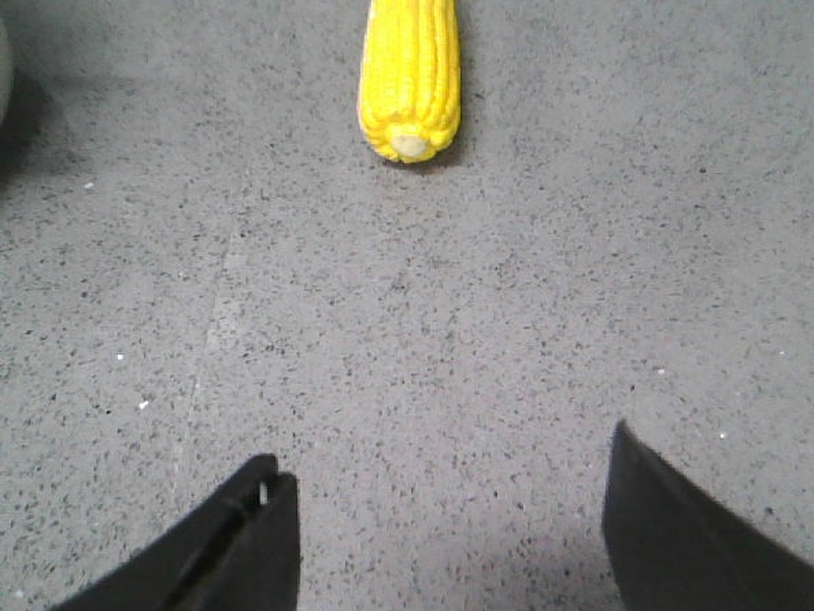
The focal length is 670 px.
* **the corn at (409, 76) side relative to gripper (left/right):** left
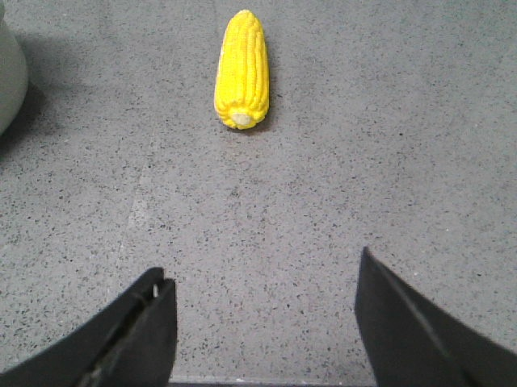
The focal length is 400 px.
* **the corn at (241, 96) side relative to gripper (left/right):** left
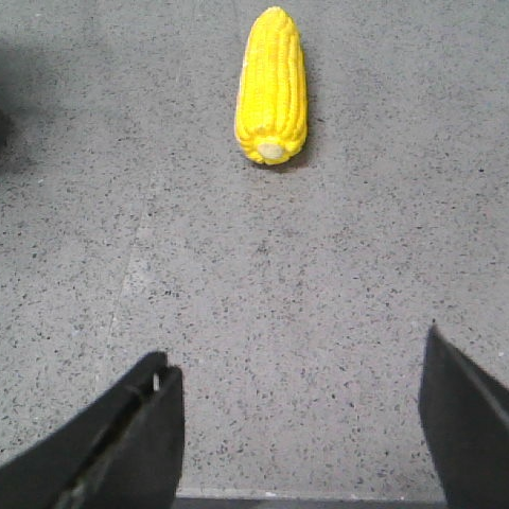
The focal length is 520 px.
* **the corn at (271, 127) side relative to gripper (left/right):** left
